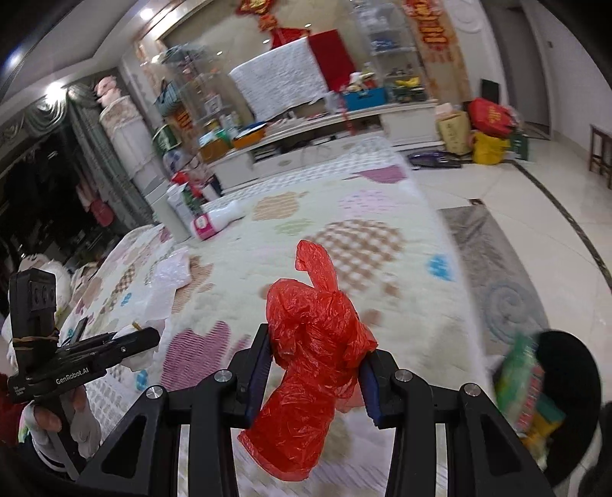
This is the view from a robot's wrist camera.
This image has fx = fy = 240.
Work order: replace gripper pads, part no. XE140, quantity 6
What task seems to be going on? Picking up a crumpled plastic bag, perhaps to throw away
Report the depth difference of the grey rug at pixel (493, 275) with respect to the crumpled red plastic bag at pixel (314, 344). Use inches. 23.2 in
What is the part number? XE140
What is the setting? It is a cluttered room in a home, with a table under a patterned cloth.
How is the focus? The foreground is fairly sharp, while parts of the edges and background are blurry.
